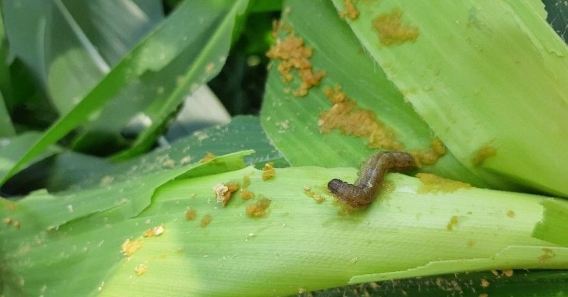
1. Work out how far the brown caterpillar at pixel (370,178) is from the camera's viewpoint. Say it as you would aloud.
Twenty-two centimetres
